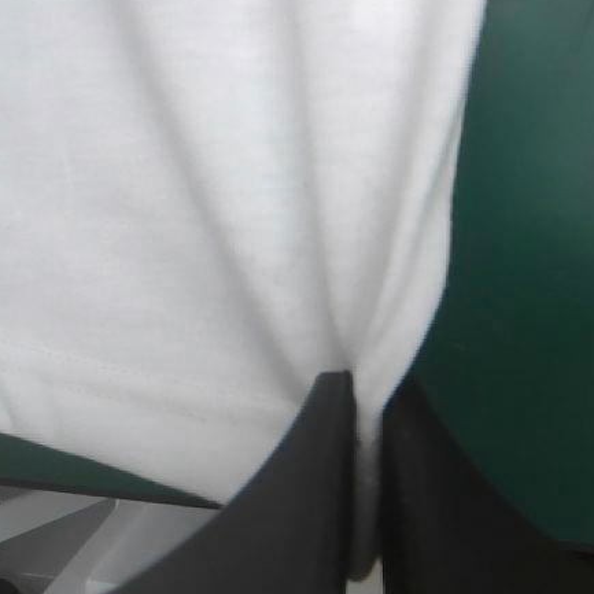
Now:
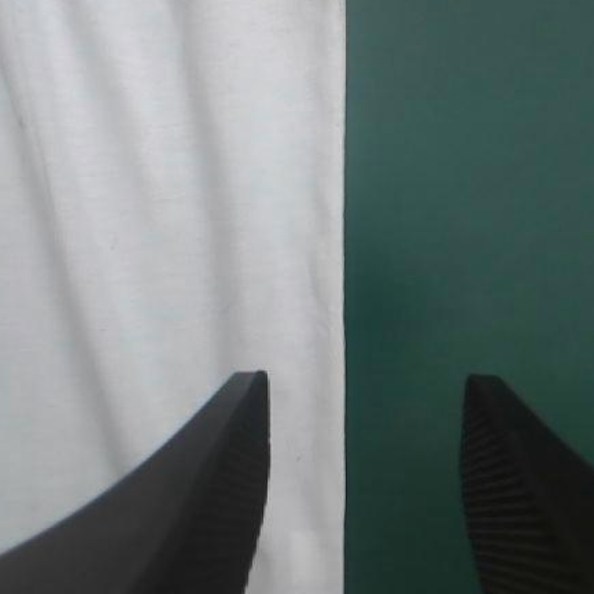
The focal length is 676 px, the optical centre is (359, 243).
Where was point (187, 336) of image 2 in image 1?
out of view
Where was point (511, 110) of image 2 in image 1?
out of view
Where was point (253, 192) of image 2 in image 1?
out of view
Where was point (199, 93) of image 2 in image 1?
out of view
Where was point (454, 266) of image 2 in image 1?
out of view
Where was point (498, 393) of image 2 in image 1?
on the gripper
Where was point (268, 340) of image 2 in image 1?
out of view
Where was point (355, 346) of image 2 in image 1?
out of view
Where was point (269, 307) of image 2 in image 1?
out of view
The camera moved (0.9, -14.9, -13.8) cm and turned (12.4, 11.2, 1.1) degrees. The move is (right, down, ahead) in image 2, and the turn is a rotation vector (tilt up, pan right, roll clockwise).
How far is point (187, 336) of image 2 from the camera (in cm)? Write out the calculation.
In image 1: out of view, so can't triangulate
Depth by eye ≈ 27.8 cm
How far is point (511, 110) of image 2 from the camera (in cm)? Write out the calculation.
In image 1: out of view, so can't triangulate
Depth by eye ≈ 28.8 cm
